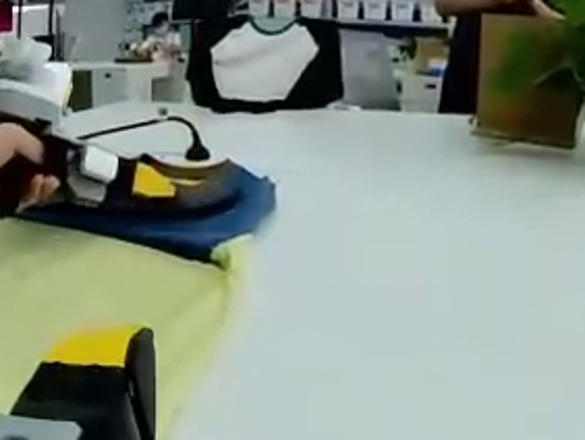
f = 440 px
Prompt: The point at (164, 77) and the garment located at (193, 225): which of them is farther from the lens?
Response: The point at (164, 77).

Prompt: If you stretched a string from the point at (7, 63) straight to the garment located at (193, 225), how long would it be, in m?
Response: About 0.218 m.

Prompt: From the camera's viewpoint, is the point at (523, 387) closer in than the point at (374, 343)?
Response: Yes.

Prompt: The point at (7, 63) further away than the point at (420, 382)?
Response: Yes.

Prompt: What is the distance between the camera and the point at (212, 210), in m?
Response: About 0.411 m.

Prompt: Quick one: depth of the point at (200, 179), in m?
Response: About 0.508 m.

